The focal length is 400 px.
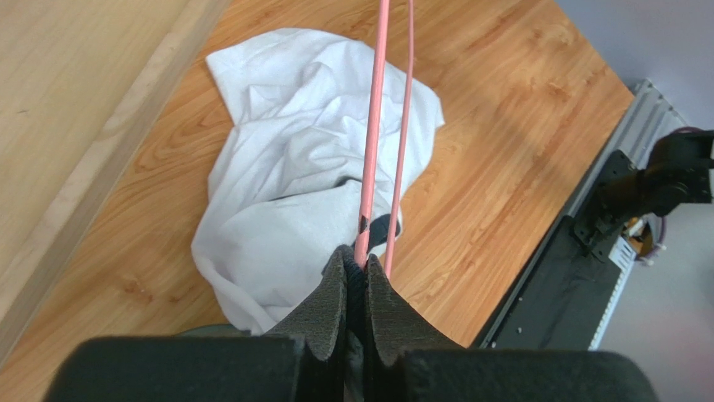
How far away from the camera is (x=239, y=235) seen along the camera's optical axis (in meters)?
0.34

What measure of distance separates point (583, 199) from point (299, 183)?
45.6cm

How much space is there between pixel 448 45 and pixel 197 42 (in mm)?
344

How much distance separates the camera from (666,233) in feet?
2.07

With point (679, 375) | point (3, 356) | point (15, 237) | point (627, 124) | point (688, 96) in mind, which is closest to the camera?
point (3, 356)

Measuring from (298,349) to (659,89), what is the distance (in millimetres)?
952

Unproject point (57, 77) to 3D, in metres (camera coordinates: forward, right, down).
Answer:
(0.371, -0.276, -0.113)

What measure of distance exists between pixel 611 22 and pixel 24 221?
90.0 cm

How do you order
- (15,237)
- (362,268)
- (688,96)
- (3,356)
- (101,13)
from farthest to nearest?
(688,96) > (101,13) > (15,237) > (3,356) > (362,268)

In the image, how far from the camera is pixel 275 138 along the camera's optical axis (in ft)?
1.27

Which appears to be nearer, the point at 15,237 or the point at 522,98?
the point at 15,237

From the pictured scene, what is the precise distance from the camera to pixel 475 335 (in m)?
0.46

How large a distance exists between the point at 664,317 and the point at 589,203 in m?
0.20

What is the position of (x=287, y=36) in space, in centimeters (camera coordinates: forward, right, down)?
(46.9, -8.0, -19.0)

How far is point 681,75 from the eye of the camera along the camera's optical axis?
0.72 meters

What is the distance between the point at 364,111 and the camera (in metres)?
0.43

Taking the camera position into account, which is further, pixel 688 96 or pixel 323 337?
pixel 688 96

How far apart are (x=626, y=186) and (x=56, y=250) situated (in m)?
0.65

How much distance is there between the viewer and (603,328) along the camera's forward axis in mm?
527

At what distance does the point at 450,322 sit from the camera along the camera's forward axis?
45.1 cm

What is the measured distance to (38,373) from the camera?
1.006 feet

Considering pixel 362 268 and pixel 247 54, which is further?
pixel 247 54

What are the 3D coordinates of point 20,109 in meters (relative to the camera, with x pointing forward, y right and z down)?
(0.352, -0.295, -0.080)
